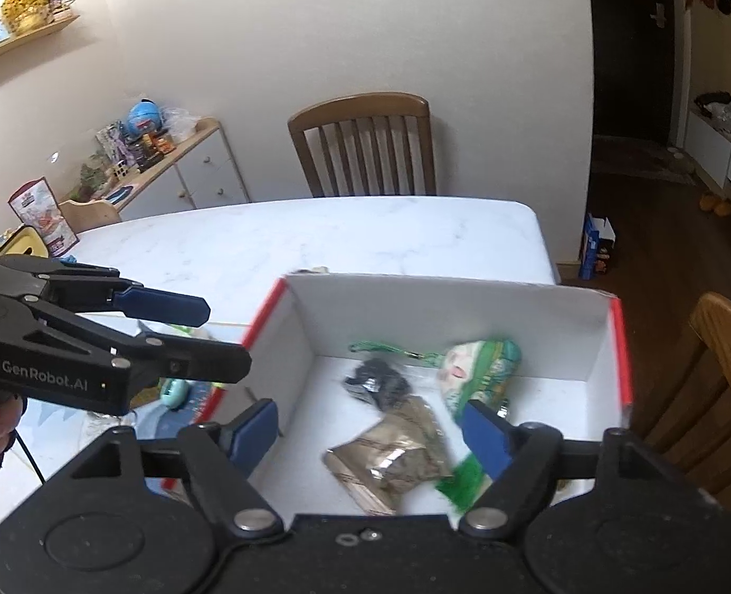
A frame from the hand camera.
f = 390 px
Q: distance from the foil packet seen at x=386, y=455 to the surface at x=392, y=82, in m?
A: 1.155 m
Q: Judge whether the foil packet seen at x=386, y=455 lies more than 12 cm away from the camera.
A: yep
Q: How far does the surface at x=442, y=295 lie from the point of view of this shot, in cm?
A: 30.8 cm
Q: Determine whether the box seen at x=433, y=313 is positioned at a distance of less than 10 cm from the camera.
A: nope
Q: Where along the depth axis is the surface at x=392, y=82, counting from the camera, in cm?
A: 110.6 cm
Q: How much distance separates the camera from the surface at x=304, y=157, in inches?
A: 48.8 in
